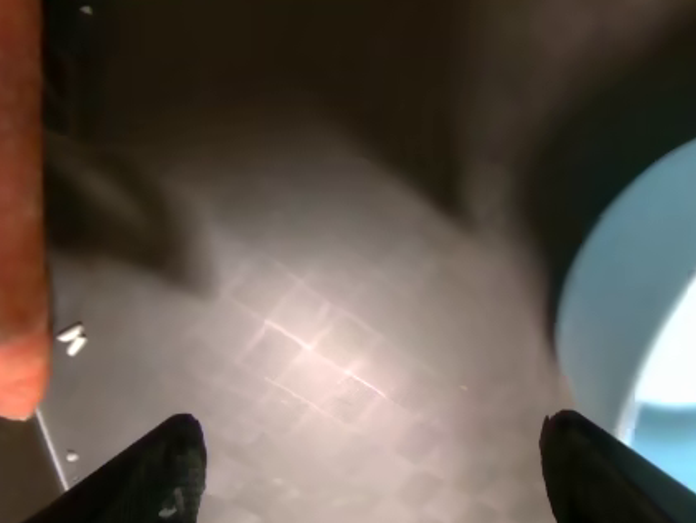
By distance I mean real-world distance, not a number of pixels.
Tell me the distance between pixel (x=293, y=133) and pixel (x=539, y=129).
2 inches
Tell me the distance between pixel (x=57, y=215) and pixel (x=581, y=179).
5 inches
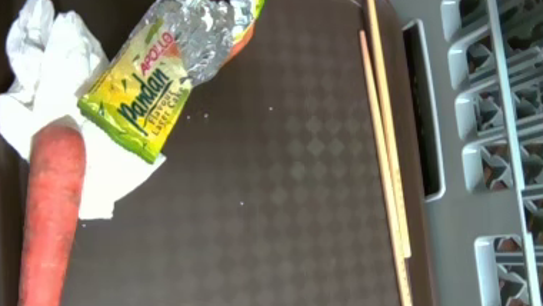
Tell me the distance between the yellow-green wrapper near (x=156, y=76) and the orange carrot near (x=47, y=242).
5 inches
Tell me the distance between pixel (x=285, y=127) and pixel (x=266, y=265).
4 inches
